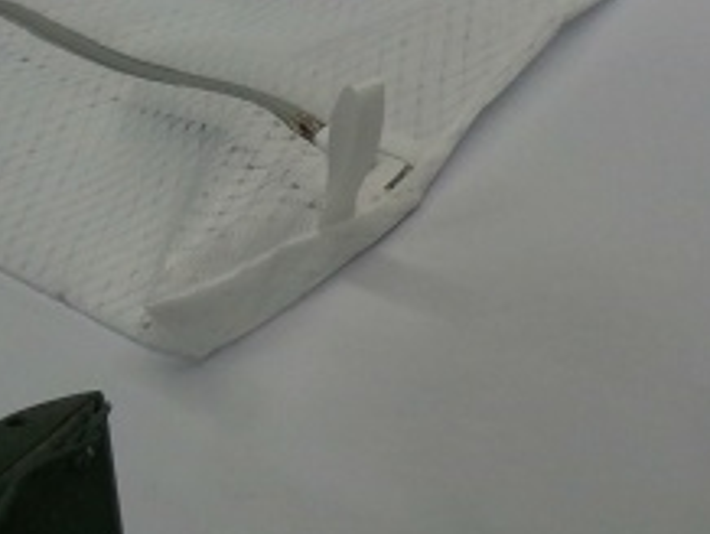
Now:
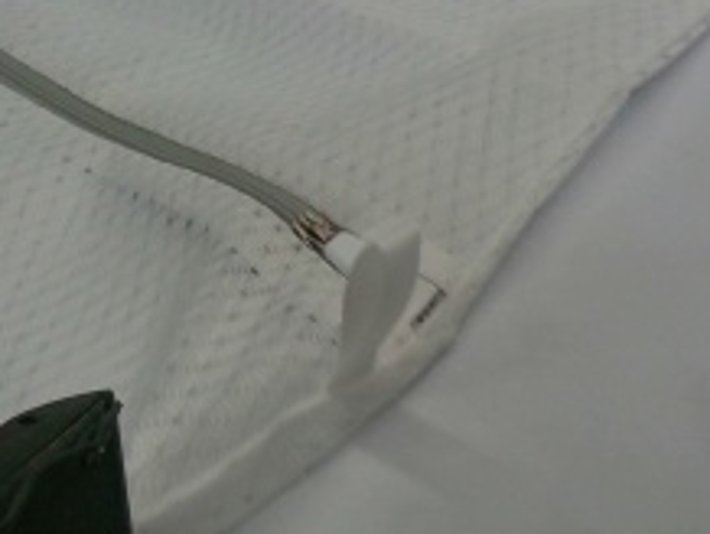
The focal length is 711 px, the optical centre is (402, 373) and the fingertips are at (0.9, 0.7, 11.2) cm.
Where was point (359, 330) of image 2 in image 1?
[340, 173]
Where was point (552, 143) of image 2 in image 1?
[499, 57]
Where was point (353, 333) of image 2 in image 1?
[336, 179]
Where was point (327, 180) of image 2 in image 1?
[315, 90]
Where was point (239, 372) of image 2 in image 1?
[247, 215]
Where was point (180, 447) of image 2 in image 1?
[204, 256]
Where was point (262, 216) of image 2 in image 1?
[262, 115]
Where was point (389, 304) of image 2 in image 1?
[361, 147]
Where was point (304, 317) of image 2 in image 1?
[297, 179]
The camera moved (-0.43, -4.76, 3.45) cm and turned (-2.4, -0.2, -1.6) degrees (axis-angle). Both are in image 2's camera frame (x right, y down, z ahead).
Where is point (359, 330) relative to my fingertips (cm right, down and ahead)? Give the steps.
In image 1: (340, 173)
Lens distortion: small
With the camera's turn undone = (340, 173) rotated by (2.4, 0.2, 1.6) degrees = (348, 139)
Disparity in y = 139 - 330 = -191 px
Pixels from centre = 139 - 373 = -234 px
Depth = (focal length * move down - pixels from centre * move ahead) / disparity = (711 * (-4.76) - (-234) * 3.45) / (-191) = (-3384.36 - (-807.3)) / (-191) = -2577.06 / (-191) = 13.5 cm
Right of the camera = (x - centre x) * depth / focal length = (359 - 402) * 13.5 / 711 = -0.8 cm
Down from the camera = (y - centre y) * depth / focal length = (330 - 373) * 13.5 / 711 = -0.8 cm
Offset = (right, down, depth) - fingertips = (-0.8, -0.8, 13.5) - (0.9, 0.7, 11.2) = (-1.7, -1.5, 2.3) cm
Between the fingers? no
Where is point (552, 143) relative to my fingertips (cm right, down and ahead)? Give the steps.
In image 1: (499, 57)
Lens distortion: small
With the camera's turn undone = (499, 57) rotated by (2.4, 0.2, 1.6) degrees = (513, 23)
Disparity in y = 23 - 143 = -120 px
Pixels from centre = 23 - 373 = -350 px
Depth = (focal length * move down - pixels from centre * move ahead) / disparity = (711 * (-4.76) - (-350) * 3.45) / (-120) = (-3384.36 - (-1207.5)) / (-120) = -2176.86 / (-120) = 18.1 cm
Right of the camera = (x - centre x) * depth / focal length = (552 - 402) * 18.1 / 711 = 3.8 cm
Down from the camera = (y - centre y) * depth / focal length = (143 - 373) * 18.1 / 711 = -5.9 cm
Offset = (right, down, depth) - fingertips = (3.8, -5.9, 18.1) - (0.9, 0.7, 11.2) = (2.9, -6.6, 6.9) cm
Between the fingers? no
